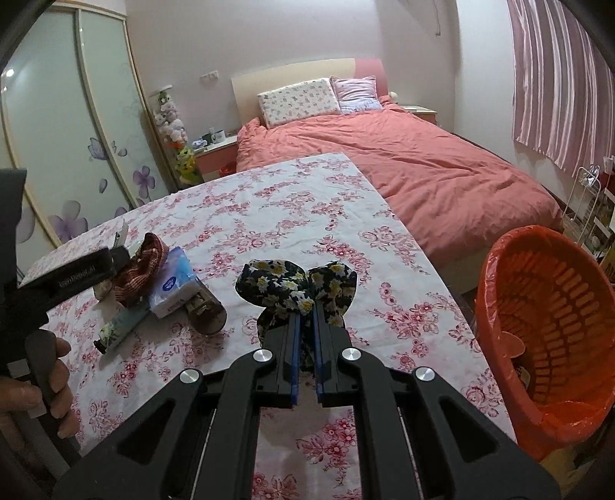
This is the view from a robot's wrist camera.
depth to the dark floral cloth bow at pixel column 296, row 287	115 millimetres
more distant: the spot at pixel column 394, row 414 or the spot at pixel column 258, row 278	the spot at pixel column 258, row 278
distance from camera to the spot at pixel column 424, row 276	193 millimetres
